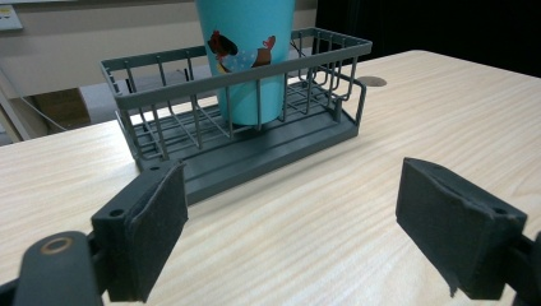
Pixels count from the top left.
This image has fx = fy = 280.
The depth of point x=64, y=142 exceeds that of point x=475, y=251 by 248 millimeters.
The depth of point x=382, y=42 exceeds that of point x=292, y=157 by 1087 millimeters.
The depth of point x=439, y=287 exceeds that of point x=180, y=204 by 79 millimeters.
Point x=475, y=251 and point x=382, y=42 sit about 1502 millimeters from each other.
The picture puts point x=426, y=241 at a depth of 84 millimeters.
A string stretched from point x=292, y=157 to point x=180, y=204 would measure 190 millimeters.
The real-world distance between point x=426, y=241 and point x=439, y=287 is approximately 121 millimeters.
